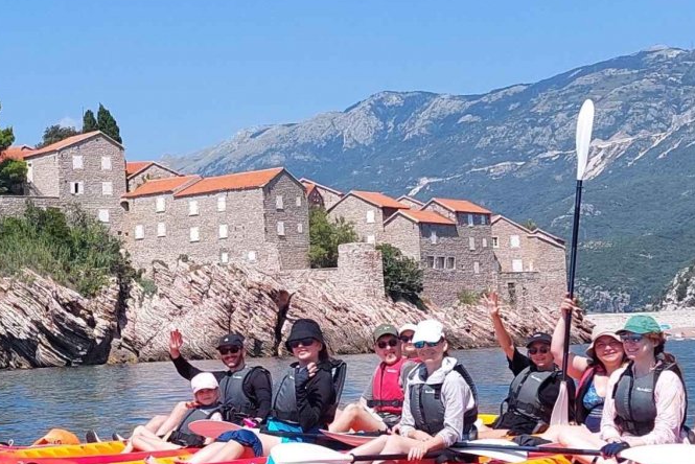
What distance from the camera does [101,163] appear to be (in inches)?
3006

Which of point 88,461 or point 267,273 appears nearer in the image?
point 88,461

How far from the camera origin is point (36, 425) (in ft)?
87.8

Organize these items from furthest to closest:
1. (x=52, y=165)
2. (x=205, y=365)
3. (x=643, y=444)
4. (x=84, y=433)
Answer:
1. (x=52, y=165)
2. (x=205, y=365)
3. (x=84, y=433)
4. (x=643, y=444)

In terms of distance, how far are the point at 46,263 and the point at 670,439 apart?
53.8 meters

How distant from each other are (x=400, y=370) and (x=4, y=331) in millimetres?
46988

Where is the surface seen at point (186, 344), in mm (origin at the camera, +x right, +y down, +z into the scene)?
(-7334, 5130, 64628)

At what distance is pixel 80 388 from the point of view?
1652 inches

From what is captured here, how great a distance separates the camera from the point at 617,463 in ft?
44.3

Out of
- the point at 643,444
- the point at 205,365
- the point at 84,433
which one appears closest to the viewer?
the point at 643,444

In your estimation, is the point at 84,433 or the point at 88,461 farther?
the point at 84,433

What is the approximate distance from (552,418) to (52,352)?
4980 cm

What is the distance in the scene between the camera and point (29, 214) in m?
69.6

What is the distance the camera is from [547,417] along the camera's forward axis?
15490 millimetres

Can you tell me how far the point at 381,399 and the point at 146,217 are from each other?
201ft

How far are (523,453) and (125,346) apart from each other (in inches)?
2119

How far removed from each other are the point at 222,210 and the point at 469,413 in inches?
2396

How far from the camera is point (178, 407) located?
52.6 feet

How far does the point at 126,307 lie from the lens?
67.5m

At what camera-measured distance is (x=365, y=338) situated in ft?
232

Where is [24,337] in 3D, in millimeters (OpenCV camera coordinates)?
(-14039, 4593, 61070)

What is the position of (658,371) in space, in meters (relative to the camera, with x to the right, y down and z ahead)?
(2.97, 1.34, 14.10)
